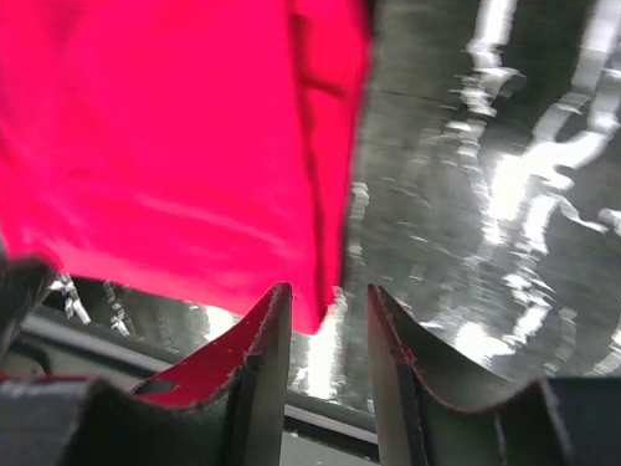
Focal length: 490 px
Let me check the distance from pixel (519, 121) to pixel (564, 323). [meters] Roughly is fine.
0.10 meters
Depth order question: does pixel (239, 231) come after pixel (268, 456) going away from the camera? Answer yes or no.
yes
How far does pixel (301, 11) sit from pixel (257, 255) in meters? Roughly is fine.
0.11 meters
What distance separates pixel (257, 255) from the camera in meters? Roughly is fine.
0.23 meters
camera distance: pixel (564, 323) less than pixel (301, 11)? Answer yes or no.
no
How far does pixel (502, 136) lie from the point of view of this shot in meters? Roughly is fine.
0.18 meters
